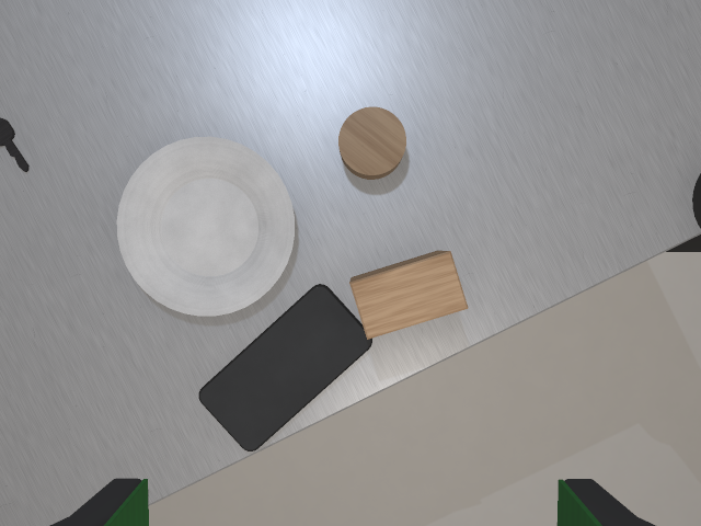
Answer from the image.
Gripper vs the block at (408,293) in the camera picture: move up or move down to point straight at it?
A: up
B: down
A
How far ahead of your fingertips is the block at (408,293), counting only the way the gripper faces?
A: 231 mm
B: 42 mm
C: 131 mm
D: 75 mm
A
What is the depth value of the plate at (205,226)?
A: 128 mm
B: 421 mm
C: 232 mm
B
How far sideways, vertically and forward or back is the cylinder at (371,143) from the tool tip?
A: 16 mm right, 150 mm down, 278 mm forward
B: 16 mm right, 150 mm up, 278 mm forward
B
